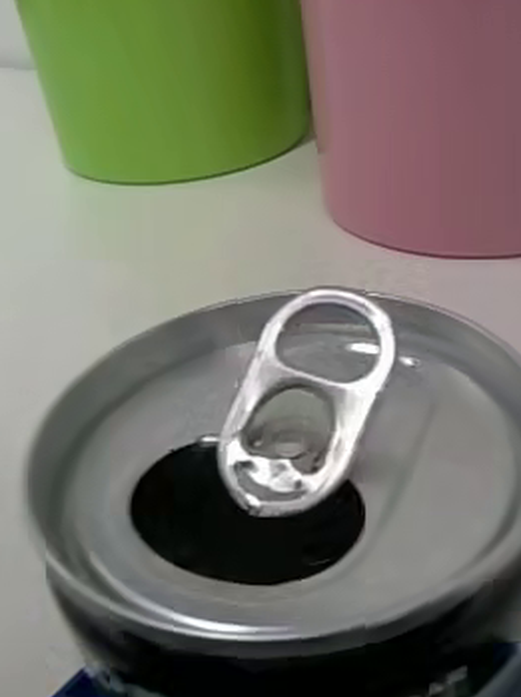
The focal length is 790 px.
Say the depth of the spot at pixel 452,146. Depth: 29.8 centimetres.
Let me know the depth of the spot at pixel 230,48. Looks like 40.3 centimetres.
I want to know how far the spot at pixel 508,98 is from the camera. It's about 28.4 centimetres away.
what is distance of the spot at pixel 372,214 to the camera 33.5 centimetres.
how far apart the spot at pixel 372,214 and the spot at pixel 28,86 About 42.7 centimetres.
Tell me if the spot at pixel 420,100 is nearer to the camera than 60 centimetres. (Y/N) Y.
